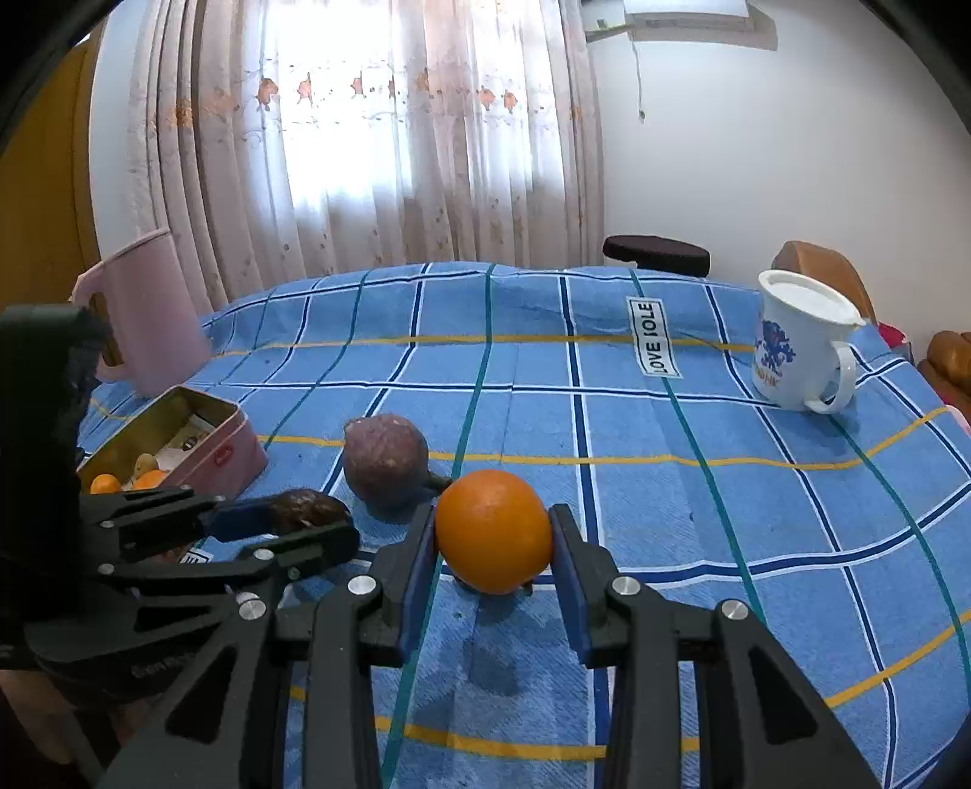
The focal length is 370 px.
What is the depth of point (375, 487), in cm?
17.7
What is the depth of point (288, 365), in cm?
36.6
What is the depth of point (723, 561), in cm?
14.6
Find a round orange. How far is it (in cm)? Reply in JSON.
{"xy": [493, 532], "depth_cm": 10.0}
